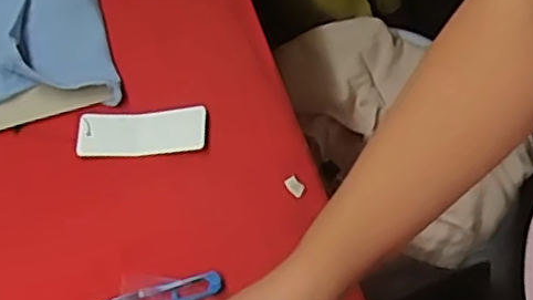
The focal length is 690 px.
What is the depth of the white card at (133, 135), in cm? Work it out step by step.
Opposite edges: (76, 139), (207, 130)
Real size ≈ 12.3 cm
Apparent size = √((207 − 76)² + (139 − 130)²) = 131 px
Depth = focal length × real size / apparent size = 690 × 12.3 / 131 = 64.8 cm
